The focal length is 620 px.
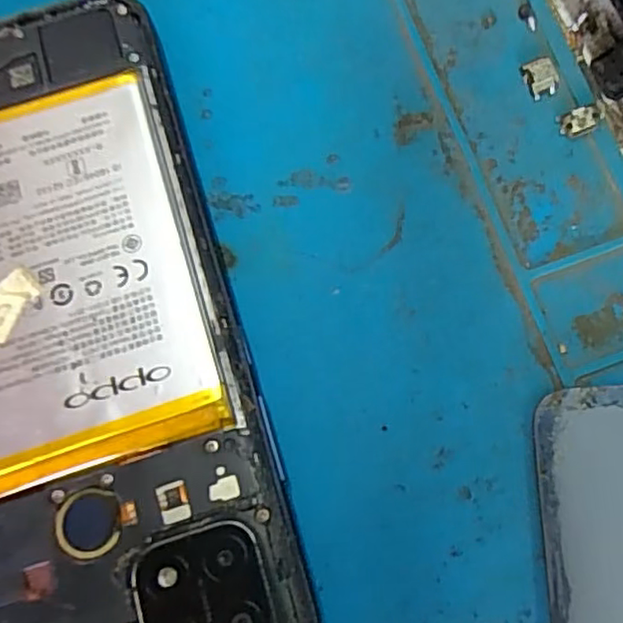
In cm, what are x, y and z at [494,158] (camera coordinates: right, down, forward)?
(4.3, -3.4, 14.3)

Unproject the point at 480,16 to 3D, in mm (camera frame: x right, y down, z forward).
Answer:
(42, -71, 156)

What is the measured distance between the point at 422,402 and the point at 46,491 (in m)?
0.078

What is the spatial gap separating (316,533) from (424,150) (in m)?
0.089

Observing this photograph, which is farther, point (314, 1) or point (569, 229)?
point (314, 1)

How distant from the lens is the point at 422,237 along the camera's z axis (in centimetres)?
14.0

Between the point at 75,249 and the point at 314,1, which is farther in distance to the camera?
the point at 314,1

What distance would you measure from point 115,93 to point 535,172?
0.321 ft

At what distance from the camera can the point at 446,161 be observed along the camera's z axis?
5.68 inches

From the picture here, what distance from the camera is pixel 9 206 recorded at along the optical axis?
0.501 feet

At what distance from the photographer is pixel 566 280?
0.131 metres

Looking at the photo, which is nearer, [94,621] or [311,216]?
[94,621]

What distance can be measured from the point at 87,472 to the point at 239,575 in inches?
1.49

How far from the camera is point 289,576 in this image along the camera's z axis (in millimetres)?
116

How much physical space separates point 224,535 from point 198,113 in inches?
3.92

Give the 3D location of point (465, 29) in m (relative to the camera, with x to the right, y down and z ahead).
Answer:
(0.039, -0.067, 0.155)

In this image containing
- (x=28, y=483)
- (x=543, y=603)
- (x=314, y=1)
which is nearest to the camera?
(x=543, y=603)

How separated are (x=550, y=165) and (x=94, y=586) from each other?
0.130m

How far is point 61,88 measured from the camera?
160 millimetres

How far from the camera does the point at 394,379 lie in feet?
0.431

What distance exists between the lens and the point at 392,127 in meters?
0.151

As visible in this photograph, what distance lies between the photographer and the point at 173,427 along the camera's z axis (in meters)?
0.129

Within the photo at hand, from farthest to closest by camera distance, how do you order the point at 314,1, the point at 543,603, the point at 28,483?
the point at 314,1 → the point at 28,483 → the point at 543,603
